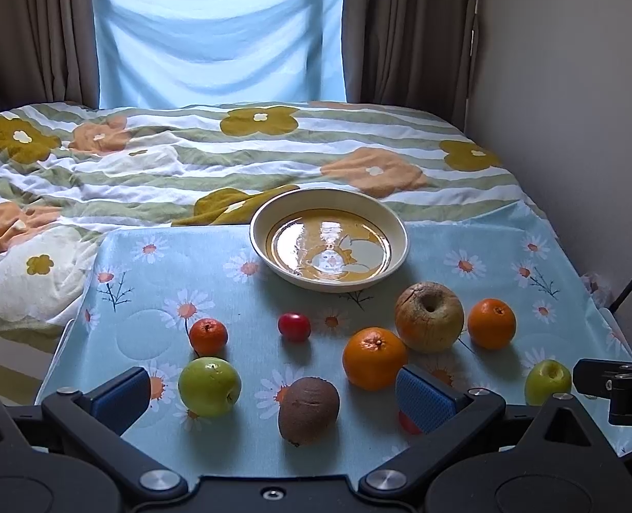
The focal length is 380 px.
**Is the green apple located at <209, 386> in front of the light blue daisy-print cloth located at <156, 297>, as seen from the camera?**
Yes.

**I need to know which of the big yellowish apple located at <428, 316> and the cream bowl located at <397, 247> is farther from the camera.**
The cream bowl, it's more distant.

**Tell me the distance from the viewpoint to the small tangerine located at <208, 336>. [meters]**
Close to 0.354 m.

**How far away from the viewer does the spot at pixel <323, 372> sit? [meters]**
I'd say 0.361 m.

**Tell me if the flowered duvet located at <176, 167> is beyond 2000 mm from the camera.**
No.

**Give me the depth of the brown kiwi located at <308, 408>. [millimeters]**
I'd estimate 294 mm.

